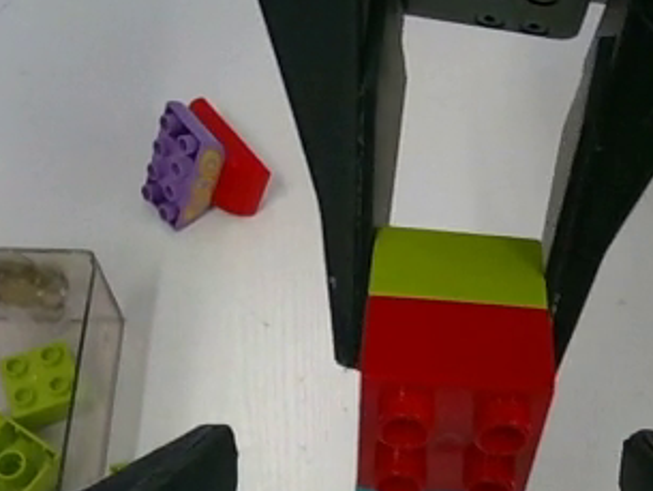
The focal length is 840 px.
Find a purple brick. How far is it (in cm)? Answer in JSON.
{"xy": [183, 172], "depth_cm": 42.0}
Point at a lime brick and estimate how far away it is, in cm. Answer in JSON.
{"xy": [420, 264], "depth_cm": 15.0}
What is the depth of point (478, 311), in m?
0.143
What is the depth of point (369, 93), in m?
0.133
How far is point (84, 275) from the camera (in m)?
0.381
